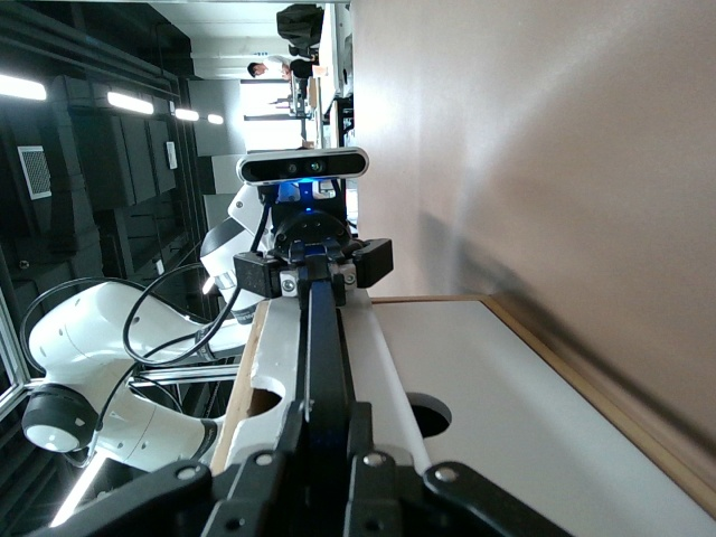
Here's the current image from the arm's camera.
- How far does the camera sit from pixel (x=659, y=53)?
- The camera is 20.2 cm from pixel (x=659, y=53).
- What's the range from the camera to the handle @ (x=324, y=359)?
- Roughly 17.3 cm.
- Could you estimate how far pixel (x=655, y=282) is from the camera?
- 21.7 cm from the camera.
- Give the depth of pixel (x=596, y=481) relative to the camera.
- Pixel (x=596, y=481) sits about 19.4 cm away.
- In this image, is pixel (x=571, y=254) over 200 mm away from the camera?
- yes
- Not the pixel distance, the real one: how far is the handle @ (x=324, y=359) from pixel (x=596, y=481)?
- roughly 13.7 cm
